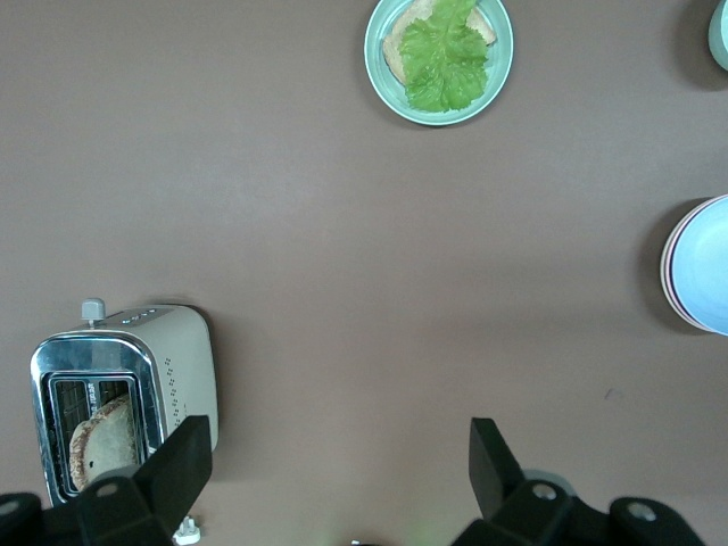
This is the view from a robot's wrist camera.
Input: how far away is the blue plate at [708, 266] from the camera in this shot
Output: 61.9 centimetres
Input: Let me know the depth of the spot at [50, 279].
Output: 67.5 centimetres
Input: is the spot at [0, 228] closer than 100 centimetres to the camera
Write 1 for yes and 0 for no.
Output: 1
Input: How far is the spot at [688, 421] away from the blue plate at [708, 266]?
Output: 24.3 centimetres
